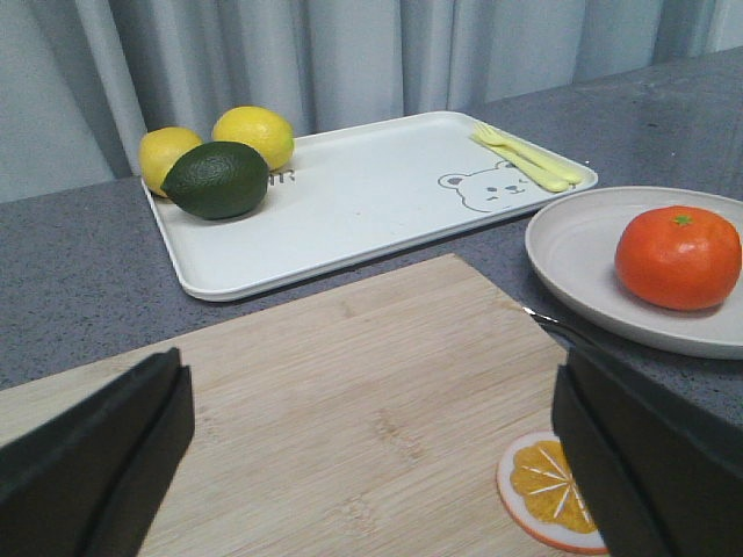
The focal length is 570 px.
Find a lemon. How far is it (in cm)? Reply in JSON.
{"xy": [257, 127], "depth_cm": 54.5}
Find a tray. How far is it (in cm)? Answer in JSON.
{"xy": [367, 192], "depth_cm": 53.8}
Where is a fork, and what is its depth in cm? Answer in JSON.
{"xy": [489, 136], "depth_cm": 62.8}
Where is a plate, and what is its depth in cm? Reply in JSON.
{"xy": [574, 234], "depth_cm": 44.4}
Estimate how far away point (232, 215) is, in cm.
48.9
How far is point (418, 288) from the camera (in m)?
0.374
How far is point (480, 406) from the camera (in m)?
0.284
